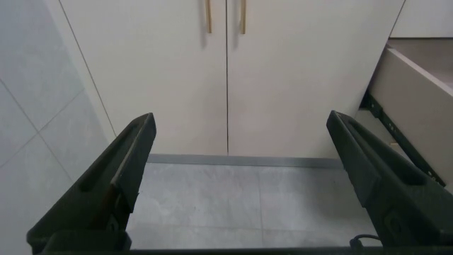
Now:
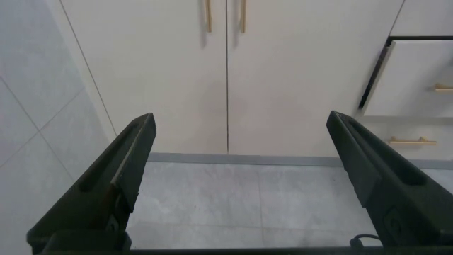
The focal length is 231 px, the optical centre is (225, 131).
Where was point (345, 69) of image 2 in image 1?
[345, 70]
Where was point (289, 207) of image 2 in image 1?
[289, 208]
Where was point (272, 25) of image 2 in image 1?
[272, 27]
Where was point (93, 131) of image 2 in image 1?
[93, 132]
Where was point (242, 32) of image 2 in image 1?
[242, 33]
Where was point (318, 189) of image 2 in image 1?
[319, 190]
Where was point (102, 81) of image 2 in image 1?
[101, 82]
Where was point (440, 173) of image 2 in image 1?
hidden
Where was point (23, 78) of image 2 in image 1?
[22, 80]
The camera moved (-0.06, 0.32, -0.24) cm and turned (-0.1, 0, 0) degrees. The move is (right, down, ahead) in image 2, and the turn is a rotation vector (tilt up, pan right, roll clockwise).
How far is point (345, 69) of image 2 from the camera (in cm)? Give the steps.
Match in image 1: (345, 70)
Lens distortion: small
Corrected for the turn = (345, 70) rotated by (0.1, 0, 0) degrees = (345, 70)
Shift in y = 70 - 69 = 1 px, too small to triangulate
Depth by eye ≈ 66.2 cm
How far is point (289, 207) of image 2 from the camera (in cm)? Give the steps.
Match in image 1: (289, 208)
Lens distortion: small
Corrected for the turn = (289, 208) rotated by (0.1, 0, 0) degrees = (289, 208)
Shift in y = 208 - 207 = 1 px, too small to triangulate
Depth by eye ≈ 87.0 cm
